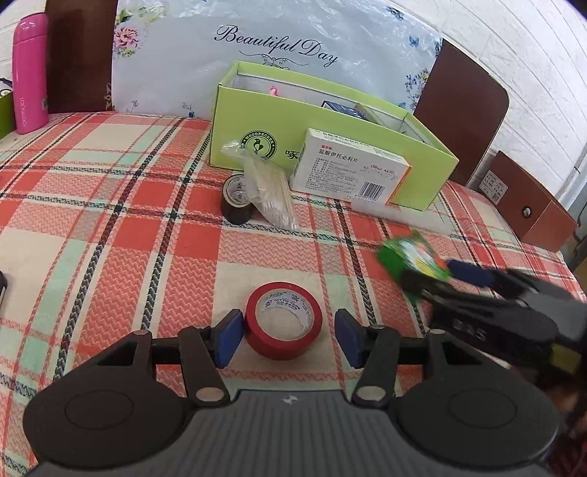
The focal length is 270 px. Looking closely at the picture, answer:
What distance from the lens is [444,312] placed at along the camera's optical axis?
130mm

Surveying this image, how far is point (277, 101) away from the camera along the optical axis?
0.216 metres

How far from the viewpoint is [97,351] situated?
0.120m

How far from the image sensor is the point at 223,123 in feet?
0.752

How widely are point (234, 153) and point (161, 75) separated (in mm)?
221

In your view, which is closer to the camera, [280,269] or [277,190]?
[280,269]

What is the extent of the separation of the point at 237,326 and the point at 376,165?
0.203 metres

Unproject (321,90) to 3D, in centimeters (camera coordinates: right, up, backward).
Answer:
(4.6, 22.6, -34.3)

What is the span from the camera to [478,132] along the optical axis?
402 millimetres

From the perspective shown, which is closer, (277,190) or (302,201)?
(277,190)

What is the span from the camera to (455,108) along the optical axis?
37.1 cm

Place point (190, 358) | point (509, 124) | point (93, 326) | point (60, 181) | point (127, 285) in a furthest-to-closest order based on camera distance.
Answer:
point (509, 124) → point (60, 181) → point (127, 285) → point (93, 326) → point (190, 358)

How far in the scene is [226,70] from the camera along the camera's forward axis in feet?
1.037

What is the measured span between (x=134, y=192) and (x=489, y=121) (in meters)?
0.589

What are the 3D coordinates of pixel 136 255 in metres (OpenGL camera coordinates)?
(-0.108, -0.005, -0.172)

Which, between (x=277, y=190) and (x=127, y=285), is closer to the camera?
(x=127, y=285)

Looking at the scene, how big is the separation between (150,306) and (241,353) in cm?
6.4

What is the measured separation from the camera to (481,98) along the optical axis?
0.350m

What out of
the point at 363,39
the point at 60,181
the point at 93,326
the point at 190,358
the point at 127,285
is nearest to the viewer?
the point at 190,358

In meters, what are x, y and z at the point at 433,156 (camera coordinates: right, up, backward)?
(0.160, 0.102, -0.263)

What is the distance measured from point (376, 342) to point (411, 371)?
0.105m

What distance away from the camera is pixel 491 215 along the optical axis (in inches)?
16.27

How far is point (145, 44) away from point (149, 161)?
204mm
